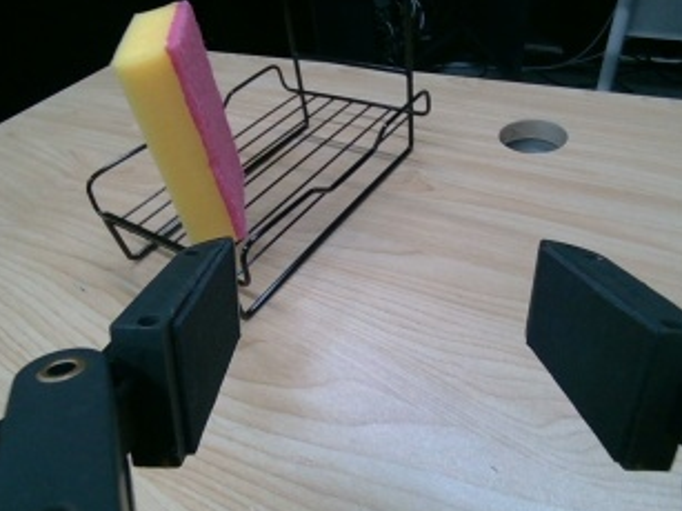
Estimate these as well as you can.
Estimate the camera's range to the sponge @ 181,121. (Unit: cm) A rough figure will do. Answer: 22 centimeters
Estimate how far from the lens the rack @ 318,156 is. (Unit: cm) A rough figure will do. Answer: 39 centimeters
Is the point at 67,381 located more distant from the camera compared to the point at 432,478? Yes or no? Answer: no
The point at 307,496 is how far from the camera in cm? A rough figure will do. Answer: 20 centimeters
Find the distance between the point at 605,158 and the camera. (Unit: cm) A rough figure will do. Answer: 33 centimeters
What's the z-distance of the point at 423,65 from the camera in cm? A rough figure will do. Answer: 182 centimeters
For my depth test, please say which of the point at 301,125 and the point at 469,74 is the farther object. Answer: the point at 469,74
